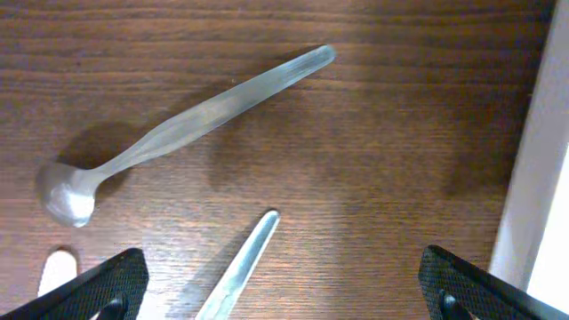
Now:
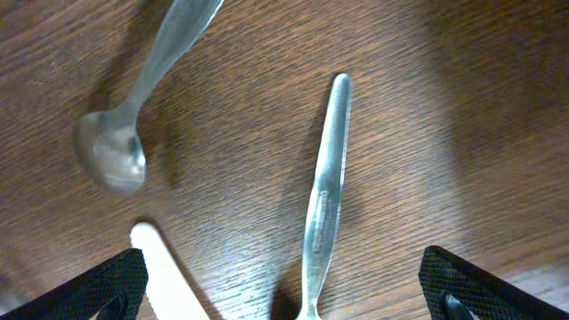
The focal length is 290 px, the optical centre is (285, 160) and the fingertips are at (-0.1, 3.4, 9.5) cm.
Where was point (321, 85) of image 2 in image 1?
[255, 211]
